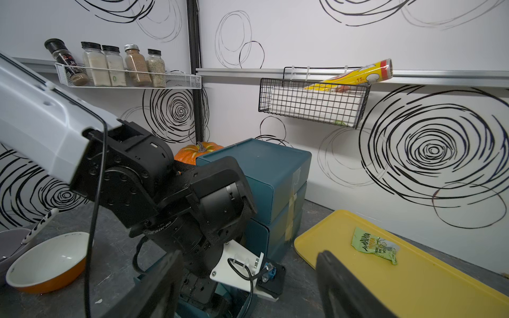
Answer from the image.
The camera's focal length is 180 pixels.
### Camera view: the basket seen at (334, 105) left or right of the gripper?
right

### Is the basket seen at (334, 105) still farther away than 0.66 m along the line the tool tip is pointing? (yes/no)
No.

